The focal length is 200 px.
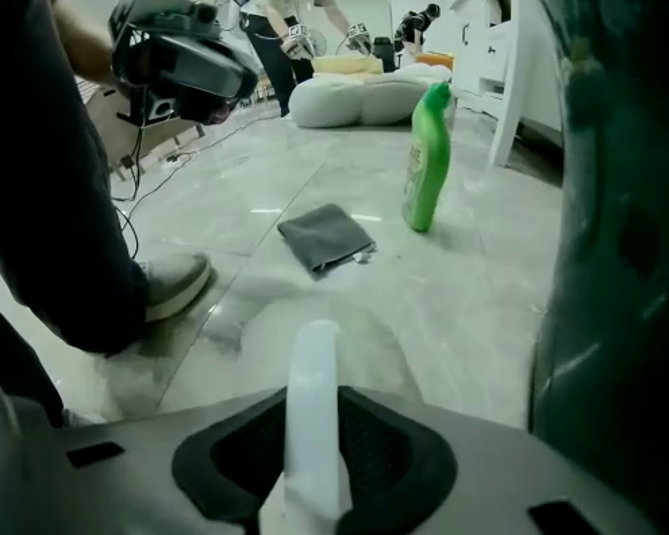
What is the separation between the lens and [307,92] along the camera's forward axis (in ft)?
2.593

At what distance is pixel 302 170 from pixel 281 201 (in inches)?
6.99

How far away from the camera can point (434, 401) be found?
172 millimetres

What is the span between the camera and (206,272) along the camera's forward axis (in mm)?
294

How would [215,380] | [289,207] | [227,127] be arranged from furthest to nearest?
[227,127] → [289,207] → [215,380]

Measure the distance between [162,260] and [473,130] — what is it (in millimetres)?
1451

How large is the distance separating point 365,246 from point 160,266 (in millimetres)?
325

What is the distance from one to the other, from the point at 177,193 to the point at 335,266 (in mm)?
702

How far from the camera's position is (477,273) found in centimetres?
27.6

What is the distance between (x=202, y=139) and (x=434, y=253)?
6.374ft

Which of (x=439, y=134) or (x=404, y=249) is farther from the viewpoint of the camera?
(x=404, y=249)

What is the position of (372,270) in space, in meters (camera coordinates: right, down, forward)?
(0.055, 0.005, 0.295)

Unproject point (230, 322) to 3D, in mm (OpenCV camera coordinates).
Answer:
(-144, 75, 254)

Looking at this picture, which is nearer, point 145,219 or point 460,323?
point 460,323

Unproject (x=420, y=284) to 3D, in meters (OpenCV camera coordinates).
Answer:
(0.120, 0.023, 0.272)

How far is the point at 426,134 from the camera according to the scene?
0.244 m

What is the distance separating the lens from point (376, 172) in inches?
20.54

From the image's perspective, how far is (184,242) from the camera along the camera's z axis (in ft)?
1.298

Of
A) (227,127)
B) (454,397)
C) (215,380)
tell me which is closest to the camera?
(454,397)

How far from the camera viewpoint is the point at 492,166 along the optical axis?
1.828 ft

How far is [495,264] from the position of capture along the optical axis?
11.25 inches

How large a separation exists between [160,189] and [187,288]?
2.529 feet

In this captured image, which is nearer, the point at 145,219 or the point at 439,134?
the point at 439,134
